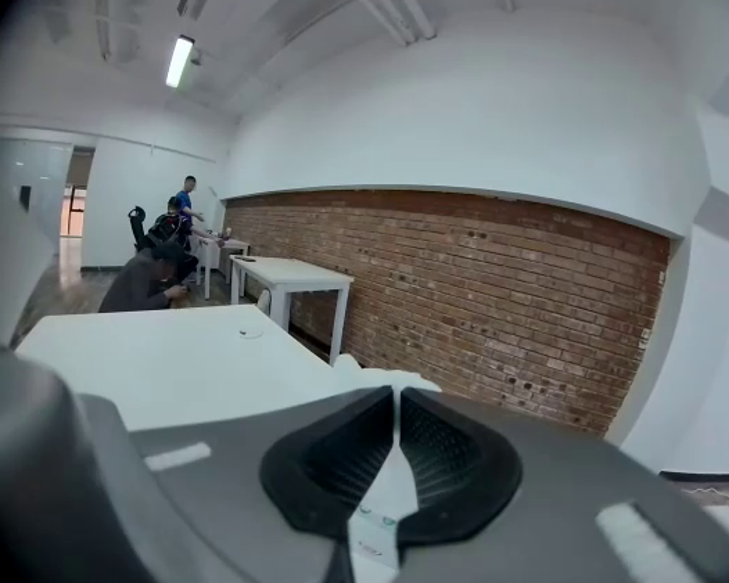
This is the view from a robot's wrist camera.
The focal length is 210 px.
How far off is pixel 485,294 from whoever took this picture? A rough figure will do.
~1010 mm
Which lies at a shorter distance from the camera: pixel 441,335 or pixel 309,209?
pixel 441,335
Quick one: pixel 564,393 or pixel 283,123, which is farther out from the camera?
pixel 283,123
